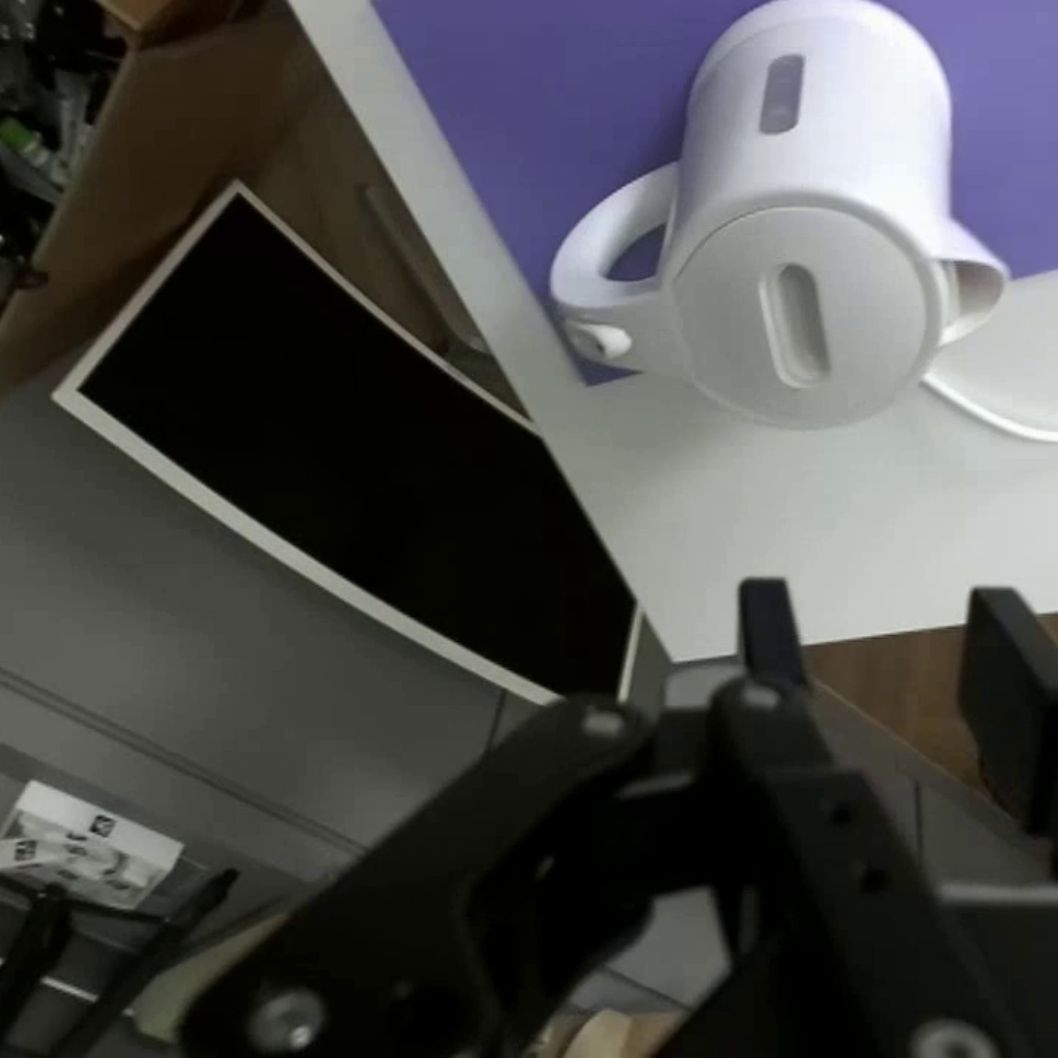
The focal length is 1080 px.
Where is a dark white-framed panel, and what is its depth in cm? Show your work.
Pixel: (331, 456)
Endpoints: (142, 287), (624, 689)
Size in the image = √((624 - 142)² + (689 - 287)²) = 628 px
Real size ≈ 73.5 cm
Distance from the camera = focal length · real size / size in the image = 1080 · 73.5 / 628 = 126.4 cm
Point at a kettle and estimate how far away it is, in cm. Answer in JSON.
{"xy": [811, 147], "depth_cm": 41.7}
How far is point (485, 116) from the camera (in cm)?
58.4
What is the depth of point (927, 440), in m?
0.71
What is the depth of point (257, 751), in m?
1.18
